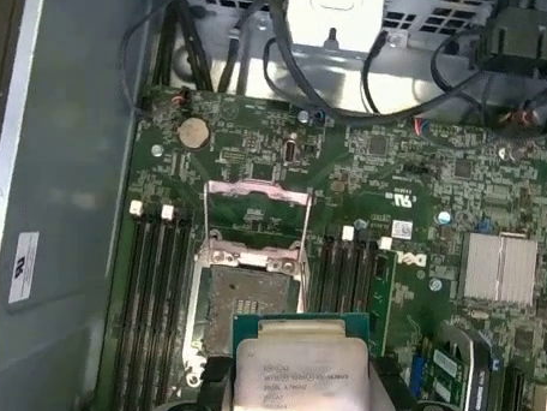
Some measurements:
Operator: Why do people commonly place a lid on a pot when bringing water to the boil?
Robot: A lid retains heat, so the water boils sooner.
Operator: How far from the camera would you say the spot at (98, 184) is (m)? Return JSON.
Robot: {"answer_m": 0.279}
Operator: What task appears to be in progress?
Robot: Installing or removing a computer processor.
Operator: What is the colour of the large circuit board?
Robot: Green.
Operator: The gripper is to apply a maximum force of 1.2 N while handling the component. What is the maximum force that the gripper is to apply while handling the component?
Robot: The gripper is to apply a maximum force of 1.2 N.
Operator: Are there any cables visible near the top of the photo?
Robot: Yes, there are.
